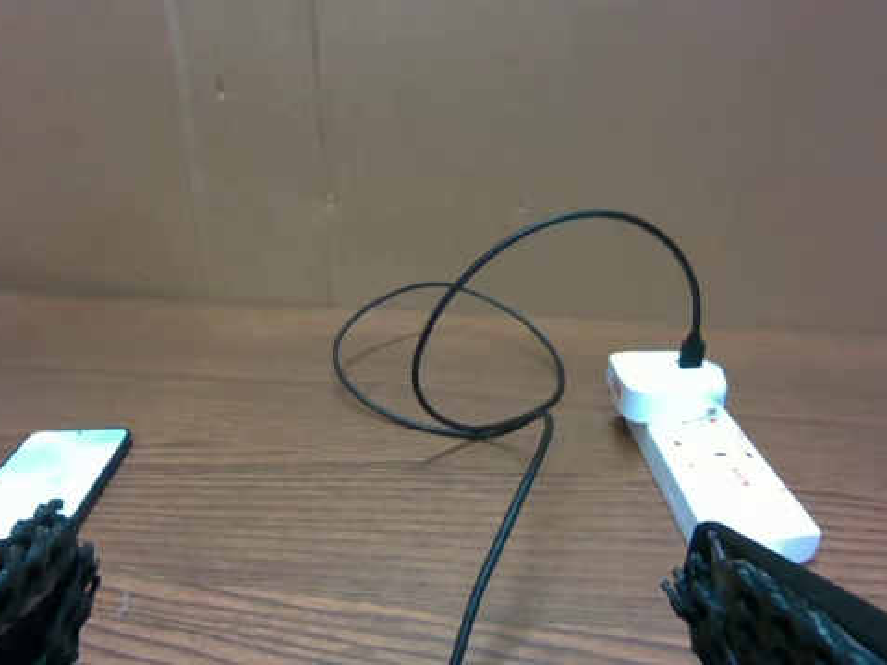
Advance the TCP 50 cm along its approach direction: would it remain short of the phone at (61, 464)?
Nope

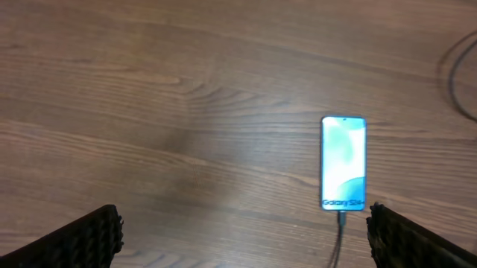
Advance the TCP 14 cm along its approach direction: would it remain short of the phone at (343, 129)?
Yep

